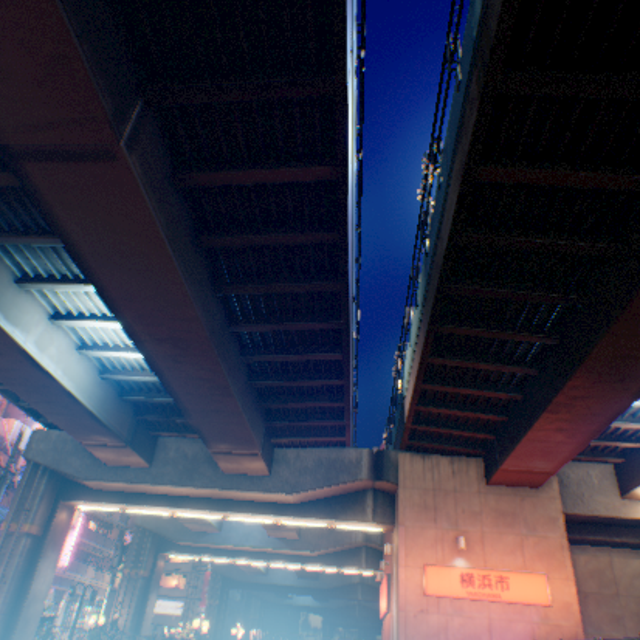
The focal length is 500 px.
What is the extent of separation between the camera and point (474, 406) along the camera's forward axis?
1790cm

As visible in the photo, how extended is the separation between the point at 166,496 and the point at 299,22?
67.1 feet

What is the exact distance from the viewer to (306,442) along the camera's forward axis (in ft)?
73.4

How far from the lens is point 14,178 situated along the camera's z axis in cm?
1019

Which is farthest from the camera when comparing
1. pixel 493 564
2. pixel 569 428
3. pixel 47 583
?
pixel 47 583

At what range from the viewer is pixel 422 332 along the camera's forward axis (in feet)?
49.3

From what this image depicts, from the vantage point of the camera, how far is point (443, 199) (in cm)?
1172

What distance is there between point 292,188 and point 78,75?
4.60 meters

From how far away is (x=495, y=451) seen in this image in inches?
747

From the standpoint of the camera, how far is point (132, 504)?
22280mm

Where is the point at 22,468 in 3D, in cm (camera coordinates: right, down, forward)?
(-2748, 1380, 4479)

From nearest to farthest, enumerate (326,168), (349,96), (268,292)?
1. (349,96)
2. (326,168)
3. (268,292)

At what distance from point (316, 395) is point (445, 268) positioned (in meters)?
8.43

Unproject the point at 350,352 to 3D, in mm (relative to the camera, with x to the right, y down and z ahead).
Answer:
(1027, 1128, 16618)

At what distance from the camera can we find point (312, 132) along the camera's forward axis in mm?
9500

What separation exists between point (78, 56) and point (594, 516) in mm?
22614

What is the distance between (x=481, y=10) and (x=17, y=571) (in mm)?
24959

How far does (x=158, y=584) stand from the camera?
33.8 meters

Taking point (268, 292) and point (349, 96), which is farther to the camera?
point (268, 292)

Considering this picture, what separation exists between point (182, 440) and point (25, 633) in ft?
32.9

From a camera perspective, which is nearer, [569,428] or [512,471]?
[569,428]

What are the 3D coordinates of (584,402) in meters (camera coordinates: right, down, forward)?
(7.25, 2.28, 13.57)

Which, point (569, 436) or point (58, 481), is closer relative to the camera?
point (569, 436)
